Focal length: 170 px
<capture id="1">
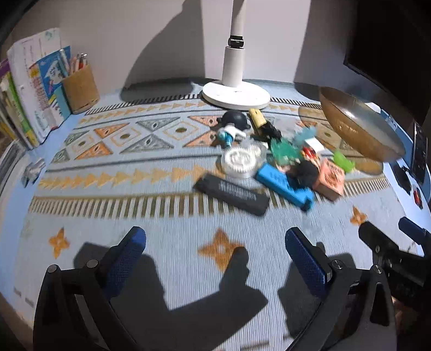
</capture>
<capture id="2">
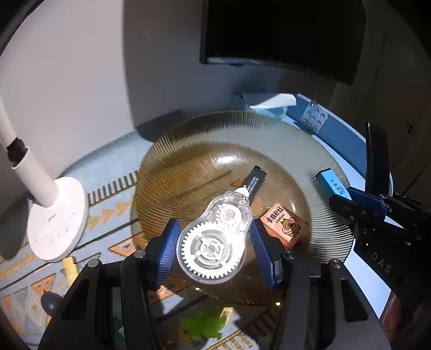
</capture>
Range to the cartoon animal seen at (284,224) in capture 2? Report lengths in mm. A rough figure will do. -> About 184 millimetres
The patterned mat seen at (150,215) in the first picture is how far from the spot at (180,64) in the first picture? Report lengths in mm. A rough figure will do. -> About 396 millimetres
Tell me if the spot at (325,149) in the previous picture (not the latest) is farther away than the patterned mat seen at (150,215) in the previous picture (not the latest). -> Yep
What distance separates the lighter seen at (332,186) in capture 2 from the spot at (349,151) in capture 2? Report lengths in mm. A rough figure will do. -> About 297 millimetres
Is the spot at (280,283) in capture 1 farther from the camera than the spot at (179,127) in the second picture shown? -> Nope
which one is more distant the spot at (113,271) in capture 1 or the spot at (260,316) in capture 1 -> The spot at (260,316) in capture 1
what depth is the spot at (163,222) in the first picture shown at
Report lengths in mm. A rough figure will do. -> About 162 millimetres
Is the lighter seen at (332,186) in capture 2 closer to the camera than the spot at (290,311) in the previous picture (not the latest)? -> Nope
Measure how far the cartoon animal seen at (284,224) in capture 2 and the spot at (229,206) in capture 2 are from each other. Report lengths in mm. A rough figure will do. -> About 102 millimetres
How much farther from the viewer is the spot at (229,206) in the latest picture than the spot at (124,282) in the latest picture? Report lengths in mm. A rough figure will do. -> About 70 millimetres
